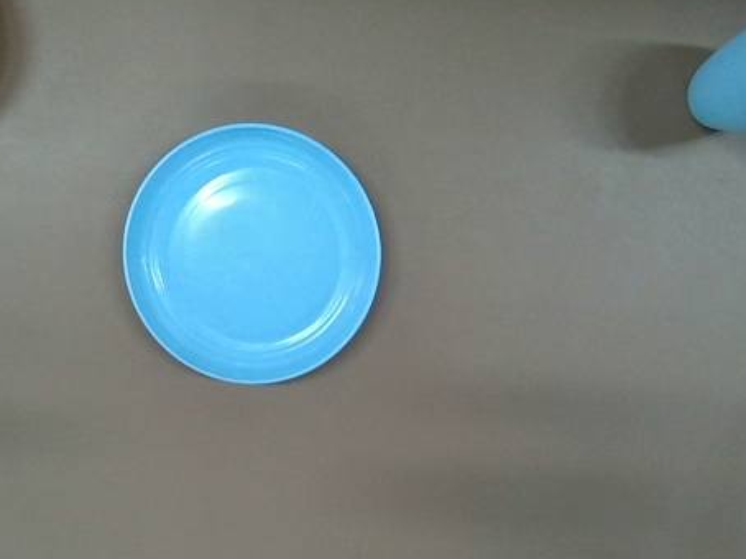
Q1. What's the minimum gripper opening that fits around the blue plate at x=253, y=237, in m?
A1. Measured across, the blue plate at x=253, y=237 comes to 0.201 m.

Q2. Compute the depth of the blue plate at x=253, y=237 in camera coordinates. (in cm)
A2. From where the picture was taken, the blue plate at x=253, y=237 is about 50.8 cm away.

